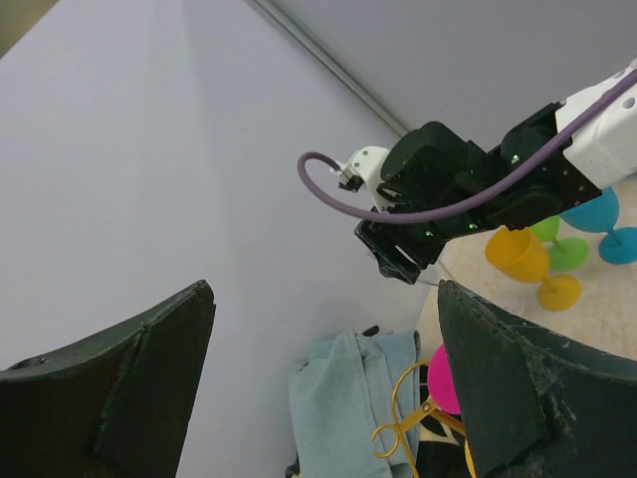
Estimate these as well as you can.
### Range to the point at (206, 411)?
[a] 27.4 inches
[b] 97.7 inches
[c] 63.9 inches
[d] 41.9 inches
[a]

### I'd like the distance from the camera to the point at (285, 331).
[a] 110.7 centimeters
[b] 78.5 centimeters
[b]

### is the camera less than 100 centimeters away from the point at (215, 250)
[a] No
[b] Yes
[b]

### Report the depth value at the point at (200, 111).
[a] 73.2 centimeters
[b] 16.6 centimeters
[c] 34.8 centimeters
[a]

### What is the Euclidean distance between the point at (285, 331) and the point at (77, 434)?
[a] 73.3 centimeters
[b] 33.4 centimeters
[a]

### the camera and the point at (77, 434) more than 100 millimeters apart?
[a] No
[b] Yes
[a]

